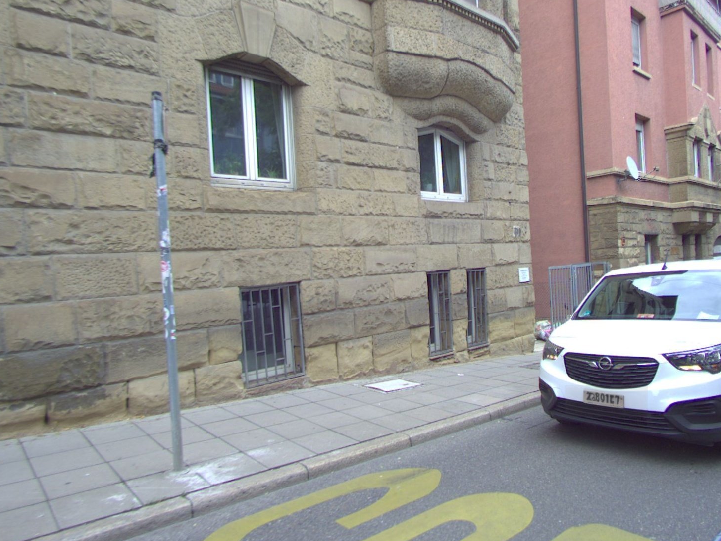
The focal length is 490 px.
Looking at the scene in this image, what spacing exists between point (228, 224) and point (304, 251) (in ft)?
4.00

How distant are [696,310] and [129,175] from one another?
6260mm

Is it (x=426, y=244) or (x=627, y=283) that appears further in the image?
(x=426, y=244)

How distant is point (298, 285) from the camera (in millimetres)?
7055

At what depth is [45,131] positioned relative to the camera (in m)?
5.02

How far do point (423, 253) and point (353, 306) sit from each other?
1.82m

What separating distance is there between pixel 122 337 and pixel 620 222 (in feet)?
44.8

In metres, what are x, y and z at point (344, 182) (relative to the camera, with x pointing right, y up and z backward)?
(-0.25, 1.31, -7.60)

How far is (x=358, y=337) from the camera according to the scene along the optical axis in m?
7.68

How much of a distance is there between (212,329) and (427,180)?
202 inches

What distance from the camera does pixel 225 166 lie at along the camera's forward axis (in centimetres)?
680

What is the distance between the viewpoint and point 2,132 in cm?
476

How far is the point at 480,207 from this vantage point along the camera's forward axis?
9843 mm

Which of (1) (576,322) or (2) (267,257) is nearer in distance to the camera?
(1) (576,322)

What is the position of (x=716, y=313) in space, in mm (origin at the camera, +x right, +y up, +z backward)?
(3435, -401, -4790)

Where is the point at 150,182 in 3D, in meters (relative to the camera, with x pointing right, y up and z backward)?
(-2.44, 0.98, -5.66)

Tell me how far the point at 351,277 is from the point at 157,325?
301cm

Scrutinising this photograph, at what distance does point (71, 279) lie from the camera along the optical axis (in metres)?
5.09

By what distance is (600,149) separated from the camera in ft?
48.3

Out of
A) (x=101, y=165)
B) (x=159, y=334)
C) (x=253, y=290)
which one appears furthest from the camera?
(x=253, y=290)

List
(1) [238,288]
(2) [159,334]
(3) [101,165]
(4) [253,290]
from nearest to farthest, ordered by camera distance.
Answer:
(3) [101,165], (2) [159,334], (1) [238,288], (4) [253,290]

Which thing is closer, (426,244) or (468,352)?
(426,244)

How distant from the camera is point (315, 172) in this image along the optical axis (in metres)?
7.25
